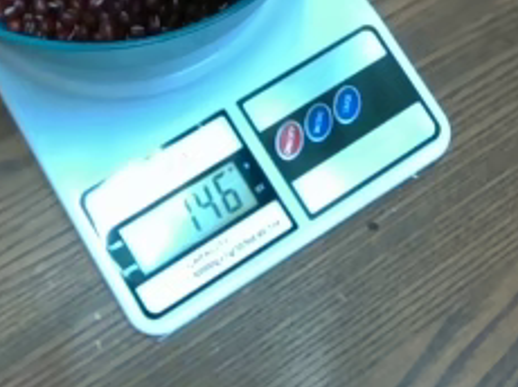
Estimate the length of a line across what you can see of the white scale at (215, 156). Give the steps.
Actual span ≈ 15.2 cm
Edges: (55, 189), (372, 8)
Span in pixels = √((372 - 55)² + (189 - 8)²) = 365 px
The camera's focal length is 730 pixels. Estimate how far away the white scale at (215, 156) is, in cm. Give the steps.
Distance = focal length × actual span / span in pixels = 730 × 15.2 / 365 = 30.4 cm
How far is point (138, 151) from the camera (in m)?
0.293
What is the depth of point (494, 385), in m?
0.285
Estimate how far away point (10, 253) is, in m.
0.297
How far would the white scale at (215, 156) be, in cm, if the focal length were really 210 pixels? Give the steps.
Distance = focal length × actual span / span in pixels = 210 × 15.2 / 365 = 8.7 cm
